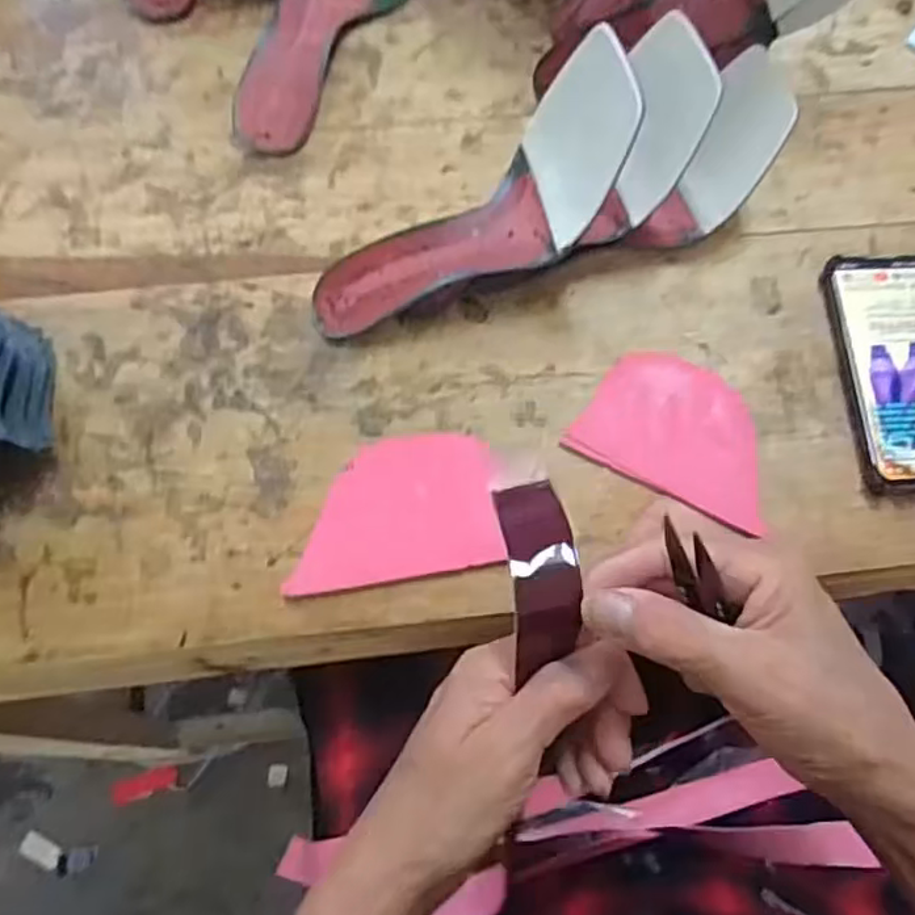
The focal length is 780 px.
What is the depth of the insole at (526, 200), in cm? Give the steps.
Opposite edges: (327, 338), (630, 63)
Actual size: about 24.8 cm
Size in the image = sqrt((630 - 327)^2 + (338 - 63)^2) = 409 px
Depth = focal length * actual size / size in the image = 780 * 24.8 / 409 = 47.3 cm
